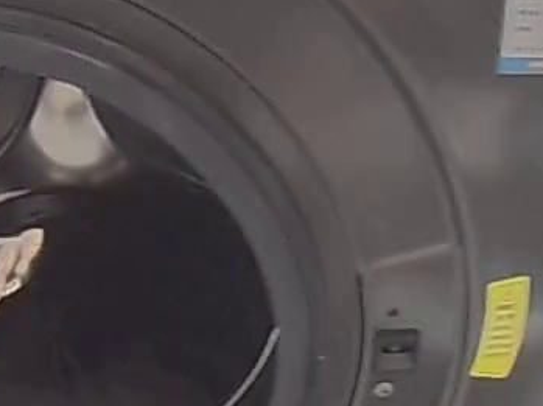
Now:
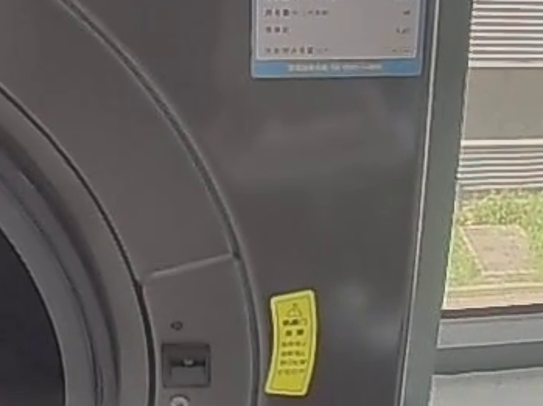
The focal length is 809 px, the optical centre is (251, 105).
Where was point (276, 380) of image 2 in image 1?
[481, 364]
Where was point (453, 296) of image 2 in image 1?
hidden
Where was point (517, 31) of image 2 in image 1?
out of view
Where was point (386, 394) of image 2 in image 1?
out of view
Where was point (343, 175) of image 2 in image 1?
out of view
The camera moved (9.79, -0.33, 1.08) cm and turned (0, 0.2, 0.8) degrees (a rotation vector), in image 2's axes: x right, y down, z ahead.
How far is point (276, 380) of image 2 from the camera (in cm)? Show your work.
Same point in image 1: (481, 364)
Lens distortion: too large to triangulate
Estimated depth ≈ 35.3 cm
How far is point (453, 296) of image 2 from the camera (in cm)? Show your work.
Same point in image 1: hidden, so can't triangulate
Estimated depth ≈ 108.9 cm
